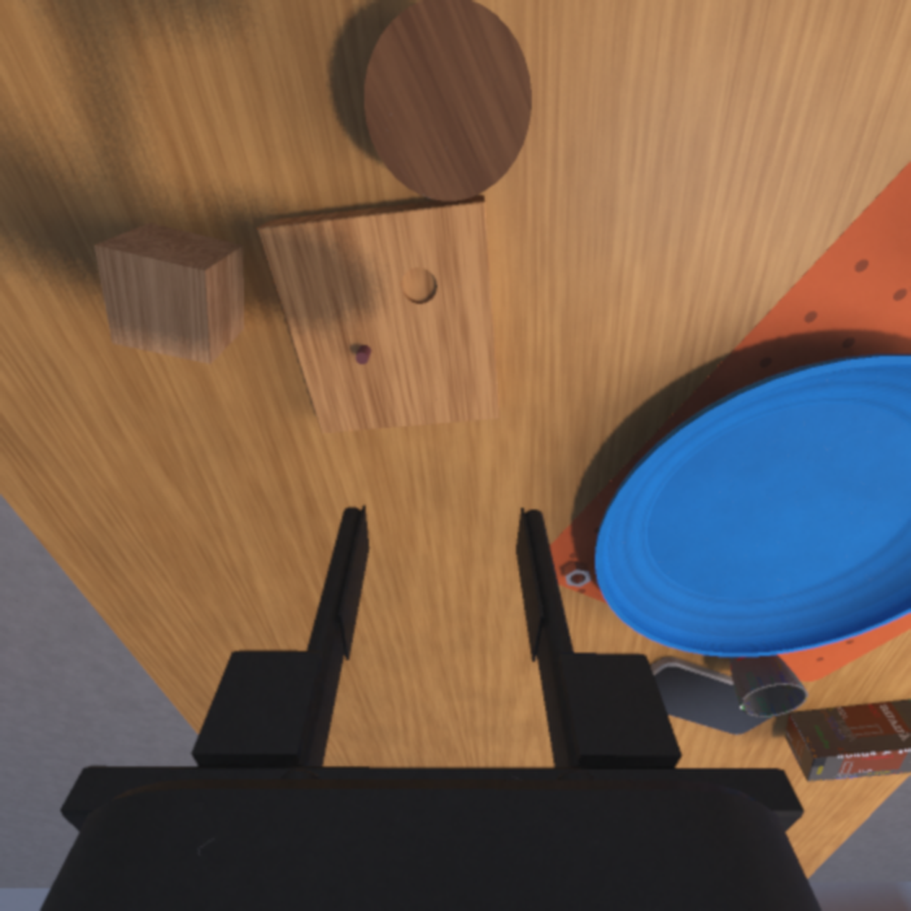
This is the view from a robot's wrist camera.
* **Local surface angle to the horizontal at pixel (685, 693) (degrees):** 0 deg
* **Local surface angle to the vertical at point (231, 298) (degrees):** 0 deg
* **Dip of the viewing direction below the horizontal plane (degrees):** 54 deg
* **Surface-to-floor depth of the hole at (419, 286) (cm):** 0.4 cm
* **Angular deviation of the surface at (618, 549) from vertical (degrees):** 62 deg
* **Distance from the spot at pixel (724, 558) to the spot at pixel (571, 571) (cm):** 10.3 cm
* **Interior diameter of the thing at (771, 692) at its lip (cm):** 4.5 cm
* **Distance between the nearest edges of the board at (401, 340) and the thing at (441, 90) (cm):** 0.6 cm
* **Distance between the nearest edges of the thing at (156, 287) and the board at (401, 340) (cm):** 1.6 cm
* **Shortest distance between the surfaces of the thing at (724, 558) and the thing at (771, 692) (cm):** 1.9 cm
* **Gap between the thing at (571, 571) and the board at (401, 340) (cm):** 13.9 cm
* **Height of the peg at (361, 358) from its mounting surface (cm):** 0.9 cm
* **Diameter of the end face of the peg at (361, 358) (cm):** 0.6 cm
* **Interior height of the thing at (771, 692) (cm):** 3.6 cm
